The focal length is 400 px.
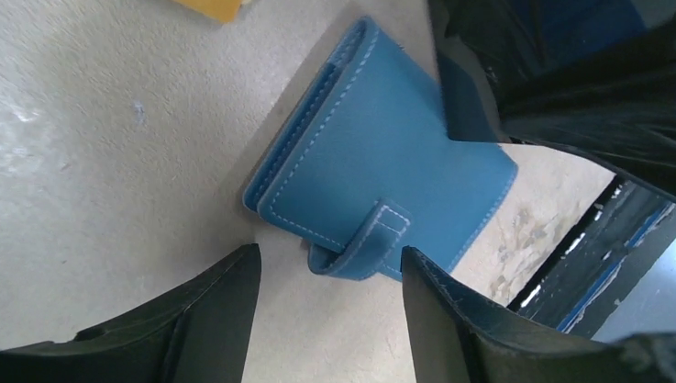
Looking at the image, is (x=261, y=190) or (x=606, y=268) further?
(x=606, y=268)

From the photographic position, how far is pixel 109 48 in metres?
0.109

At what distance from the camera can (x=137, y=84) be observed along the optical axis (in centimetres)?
11.5

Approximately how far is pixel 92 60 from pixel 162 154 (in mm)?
32

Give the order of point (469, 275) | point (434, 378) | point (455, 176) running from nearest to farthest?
point (434, 378), point (455, 176), point (469, 275)

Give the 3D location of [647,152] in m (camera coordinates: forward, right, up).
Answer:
(0.108, 0.088, 0.011)

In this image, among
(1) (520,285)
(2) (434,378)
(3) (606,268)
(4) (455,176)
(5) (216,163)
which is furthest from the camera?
(3) (606,268)

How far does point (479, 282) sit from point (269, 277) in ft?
0.430

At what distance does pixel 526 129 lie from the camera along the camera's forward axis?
12.2 cm

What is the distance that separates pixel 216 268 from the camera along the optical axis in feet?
0.373

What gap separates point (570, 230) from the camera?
0.254 metres

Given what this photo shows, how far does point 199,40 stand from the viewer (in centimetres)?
11.8

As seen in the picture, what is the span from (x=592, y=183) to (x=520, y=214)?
2.49 inches

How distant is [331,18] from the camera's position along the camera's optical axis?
0.132m

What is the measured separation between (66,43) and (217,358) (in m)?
0.091

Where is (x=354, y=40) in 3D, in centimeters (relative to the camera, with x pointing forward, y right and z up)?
(13.0, 0.6, 5.0)

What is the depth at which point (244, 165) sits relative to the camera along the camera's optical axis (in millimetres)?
139

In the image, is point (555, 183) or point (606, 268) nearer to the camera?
point (555, 183)

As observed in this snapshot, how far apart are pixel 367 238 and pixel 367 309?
0.197 feet

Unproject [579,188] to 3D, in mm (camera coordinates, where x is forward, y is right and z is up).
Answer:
(238, 150, 2)

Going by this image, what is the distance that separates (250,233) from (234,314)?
0.043 metres

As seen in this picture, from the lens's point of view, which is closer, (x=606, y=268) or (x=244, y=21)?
(x=244, y=21)

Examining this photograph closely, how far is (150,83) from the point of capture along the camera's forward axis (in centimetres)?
11.7
